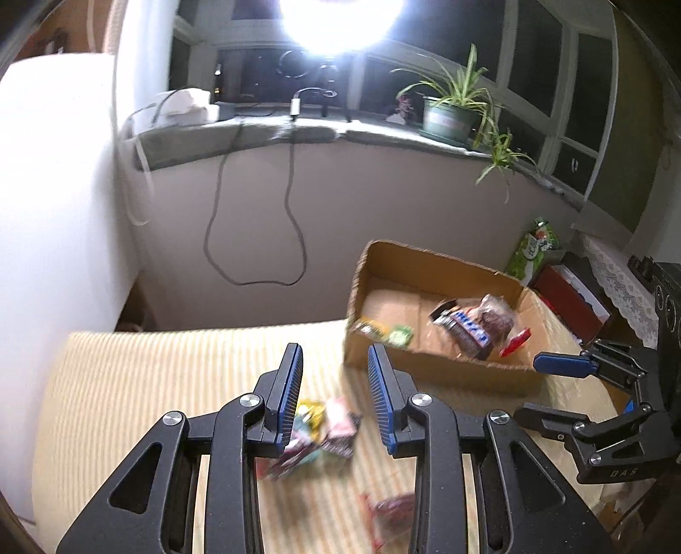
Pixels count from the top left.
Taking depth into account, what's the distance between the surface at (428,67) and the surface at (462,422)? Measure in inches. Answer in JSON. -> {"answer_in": 56.7}
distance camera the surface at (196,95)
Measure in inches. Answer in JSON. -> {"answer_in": 13.1}
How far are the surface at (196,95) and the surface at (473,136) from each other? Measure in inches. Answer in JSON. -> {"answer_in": 25.7}
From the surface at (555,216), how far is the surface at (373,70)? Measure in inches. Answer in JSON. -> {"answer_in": 39.6}
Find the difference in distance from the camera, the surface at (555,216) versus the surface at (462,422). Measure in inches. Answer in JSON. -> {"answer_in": 25.4}
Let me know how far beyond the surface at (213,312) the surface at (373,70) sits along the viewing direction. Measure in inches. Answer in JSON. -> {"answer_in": 10.9}
